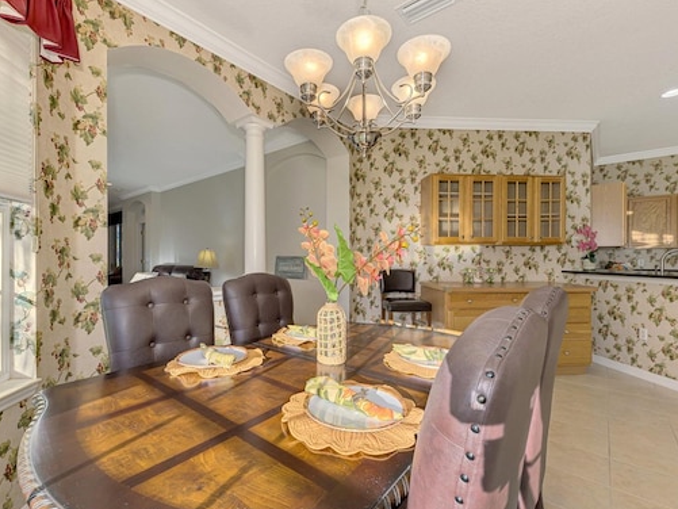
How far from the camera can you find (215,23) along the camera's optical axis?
2.09 metres

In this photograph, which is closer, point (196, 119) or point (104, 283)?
point (104, 283)

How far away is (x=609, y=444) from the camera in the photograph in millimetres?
2282

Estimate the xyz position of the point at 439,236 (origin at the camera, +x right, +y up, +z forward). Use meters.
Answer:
(1.02, 0.19, 3.65)

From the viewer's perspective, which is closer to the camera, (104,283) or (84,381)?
(84,381)

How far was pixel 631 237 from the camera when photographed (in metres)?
5.51

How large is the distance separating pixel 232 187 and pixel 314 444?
5.39m

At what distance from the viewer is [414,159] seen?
3.92 meters

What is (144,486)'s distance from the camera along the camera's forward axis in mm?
582

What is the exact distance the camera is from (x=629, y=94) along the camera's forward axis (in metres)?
3.32

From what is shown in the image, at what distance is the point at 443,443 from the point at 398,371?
0.79 m

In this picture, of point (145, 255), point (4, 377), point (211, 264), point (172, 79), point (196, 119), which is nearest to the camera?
point (4, 377)

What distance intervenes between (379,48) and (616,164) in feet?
19.0

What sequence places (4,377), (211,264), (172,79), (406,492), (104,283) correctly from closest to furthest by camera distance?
(406,492) → (4,377) → (104,283) → (172,79) → (211,264)

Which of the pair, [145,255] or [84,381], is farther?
[145,255]

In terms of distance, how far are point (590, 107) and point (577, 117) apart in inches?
9.2

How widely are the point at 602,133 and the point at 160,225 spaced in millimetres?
7503

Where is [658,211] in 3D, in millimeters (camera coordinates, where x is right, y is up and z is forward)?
(4570, 619, 5325)

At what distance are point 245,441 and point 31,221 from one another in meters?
1.39

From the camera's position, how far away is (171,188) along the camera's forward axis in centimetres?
674

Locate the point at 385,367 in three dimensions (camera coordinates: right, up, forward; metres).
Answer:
(0.16, -0.42, 1.30)

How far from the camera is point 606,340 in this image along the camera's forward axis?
12.5 feet

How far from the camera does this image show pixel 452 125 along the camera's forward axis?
12.6 feet
